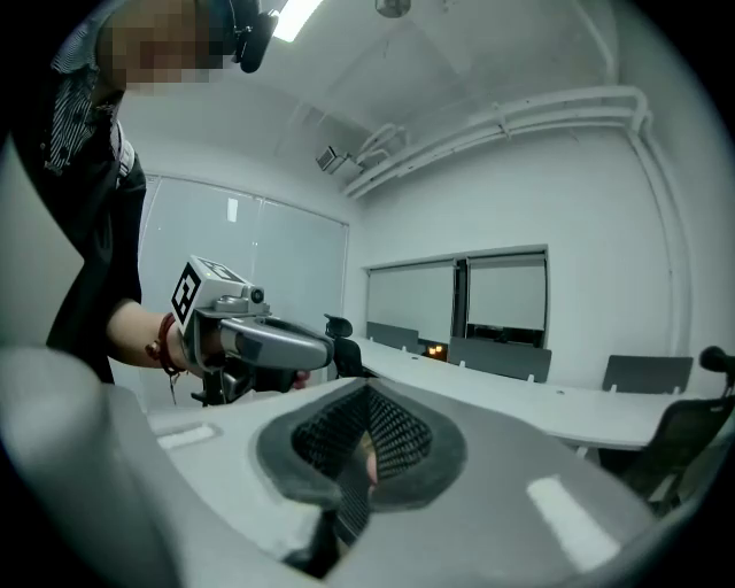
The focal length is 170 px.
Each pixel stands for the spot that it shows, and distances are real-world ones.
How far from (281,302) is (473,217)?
2.151 meters

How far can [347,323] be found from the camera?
4.220ft

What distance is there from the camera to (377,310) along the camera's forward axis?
241.9 centimetres

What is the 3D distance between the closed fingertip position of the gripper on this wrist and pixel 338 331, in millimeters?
1265

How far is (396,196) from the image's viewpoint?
2131 mm

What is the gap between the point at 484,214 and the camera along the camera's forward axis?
1314 millimetres

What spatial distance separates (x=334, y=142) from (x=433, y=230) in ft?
6.646

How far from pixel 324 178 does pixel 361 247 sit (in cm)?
111.7

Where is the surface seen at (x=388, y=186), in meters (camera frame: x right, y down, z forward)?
(0.302, -1.509, 2.255)

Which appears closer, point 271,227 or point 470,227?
point 470,227

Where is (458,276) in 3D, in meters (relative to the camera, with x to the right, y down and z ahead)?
(0.931, -0.157, 1.645)

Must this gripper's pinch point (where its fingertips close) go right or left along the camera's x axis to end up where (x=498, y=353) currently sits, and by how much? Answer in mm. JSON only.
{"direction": "right", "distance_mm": 1018}

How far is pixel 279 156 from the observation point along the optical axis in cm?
168.4

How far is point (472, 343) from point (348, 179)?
2.598 metres

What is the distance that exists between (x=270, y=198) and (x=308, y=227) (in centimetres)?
56.6

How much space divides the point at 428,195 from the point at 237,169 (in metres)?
2.182

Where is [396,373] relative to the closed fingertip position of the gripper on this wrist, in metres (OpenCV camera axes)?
(0.227, 0.570, 1.120)

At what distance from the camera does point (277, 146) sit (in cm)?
153.1

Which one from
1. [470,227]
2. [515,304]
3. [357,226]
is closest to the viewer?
[515,304]

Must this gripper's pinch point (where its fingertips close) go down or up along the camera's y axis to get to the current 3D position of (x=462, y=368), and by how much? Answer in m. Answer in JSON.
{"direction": "down", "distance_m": 0.599}

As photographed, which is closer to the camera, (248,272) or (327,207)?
(248,272)

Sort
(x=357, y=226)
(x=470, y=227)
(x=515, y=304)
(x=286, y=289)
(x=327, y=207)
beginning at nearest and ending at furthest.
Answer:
1. (x=515, y=304)
2. (x=470, y=227)
3. (x=286, y=289)
4. (x=327, y=207)
5. (x=357, y=226)

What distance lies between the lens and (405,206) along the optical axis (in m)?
2.007

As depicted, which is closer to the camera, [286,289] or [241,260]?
[241,260]

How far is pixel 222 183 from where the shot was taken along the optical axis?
1302 mm

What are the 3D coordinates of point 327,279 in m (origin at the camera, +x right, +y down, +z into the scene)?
(-0.517, -0.154, 2.208)

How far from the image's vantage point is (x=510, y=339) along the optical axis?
4.125 ft
